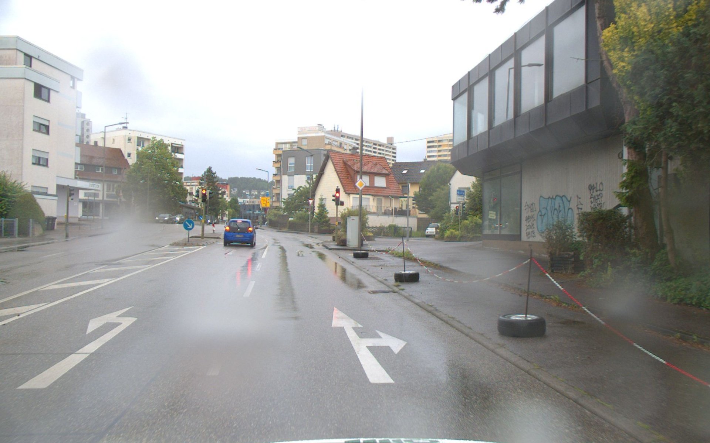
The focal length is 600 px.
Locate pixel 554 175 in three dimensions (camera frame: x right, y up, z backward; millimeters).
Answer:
(6636, 1396, -20504)

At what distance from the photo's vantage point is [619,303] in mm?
9810

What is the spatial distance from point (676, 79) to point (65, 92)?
2403 inches

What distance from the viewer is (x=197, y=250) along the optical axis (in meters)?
26.3

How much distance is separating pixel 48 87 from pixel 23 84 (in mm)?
3185

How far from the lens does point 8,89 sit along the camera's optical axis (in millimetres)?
50177

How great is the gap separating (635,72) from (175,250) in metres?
20.4

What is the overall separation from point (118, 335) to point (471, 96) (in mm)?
20550

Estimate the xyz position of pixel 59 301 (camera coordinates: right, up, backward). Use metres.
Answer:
(-5.20, -1.38, -10.31)

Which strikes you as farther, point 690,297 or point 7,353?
point 690,297

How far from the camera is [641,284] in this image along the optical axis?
11.6 metres

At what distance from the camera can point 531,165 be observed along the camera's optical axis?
880 inches

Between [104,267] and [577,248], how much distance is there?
12718 mm

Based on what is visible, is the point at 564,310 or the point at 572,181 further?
the point at 572,181

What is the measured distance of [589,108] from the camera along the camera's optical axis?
15671 millimetres

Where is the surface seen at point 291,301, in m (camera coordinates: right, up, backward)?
(-1.27, -1.47, -10.94)

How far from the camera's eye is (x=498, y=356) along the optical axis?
22.3 feet

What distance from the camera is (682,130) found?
8.20 meters

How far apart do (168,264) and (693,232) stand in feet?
46.1

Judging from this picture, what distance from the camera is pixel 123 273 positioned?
1540cm

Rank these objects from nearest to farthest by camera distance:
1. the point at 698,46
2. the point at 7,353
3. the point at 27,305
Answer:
the point at 7,353
the point at 698,46
the point at 27,305

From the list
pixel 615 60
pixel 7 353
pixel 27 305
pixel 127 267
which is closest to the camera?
pixel 7 353

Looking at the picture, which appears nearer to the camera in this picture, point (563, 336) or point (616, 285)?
point (563, 336)
